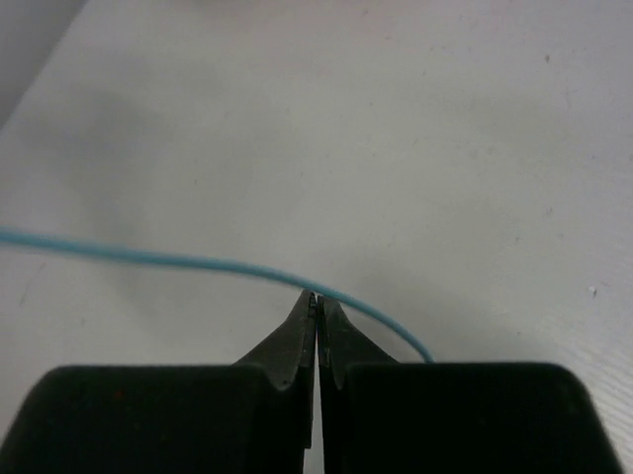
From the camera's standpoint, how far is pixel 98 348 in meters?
0.29

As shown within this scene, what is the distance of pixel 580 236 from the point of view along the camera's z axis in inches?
6.96

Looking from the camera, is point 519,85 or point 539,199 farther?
point 519,85

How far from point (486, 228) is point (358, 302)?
0.247ft

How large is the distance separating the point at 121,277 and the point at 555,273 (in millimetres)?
291

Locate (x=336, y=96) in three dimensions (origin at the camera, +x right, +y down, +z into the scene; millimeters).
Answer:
(11, -99, 268)

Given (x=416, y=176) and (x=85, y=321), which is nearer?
(x=416, y=176)

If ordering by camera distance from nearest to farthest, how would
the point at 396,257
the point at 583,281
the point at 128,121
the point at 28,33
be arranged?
the point at 583,281
the point at 396,257
the point at 128,121
the point at 28,33

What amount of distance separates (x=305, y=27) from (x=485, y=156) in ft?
0.62

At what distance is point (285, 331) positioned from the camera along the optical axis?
101 mm

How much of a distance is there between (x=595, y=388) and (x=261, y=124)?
0.830 ft

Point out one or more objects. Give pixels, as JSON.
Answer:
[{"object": "cable", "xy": [148, 255]}]

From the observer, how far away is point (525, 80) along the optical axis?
213mm

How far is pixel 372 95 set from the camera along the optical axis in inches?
10.04

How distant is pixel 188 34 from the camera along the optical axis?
14.86 inches

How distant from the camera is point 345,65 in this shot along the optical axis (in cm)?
27.4

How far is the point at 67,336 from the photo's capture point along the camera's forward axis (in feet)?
1.00

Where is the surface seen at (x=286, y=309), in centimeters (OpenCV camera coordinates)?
(-2.1, 4.1, 23.0)
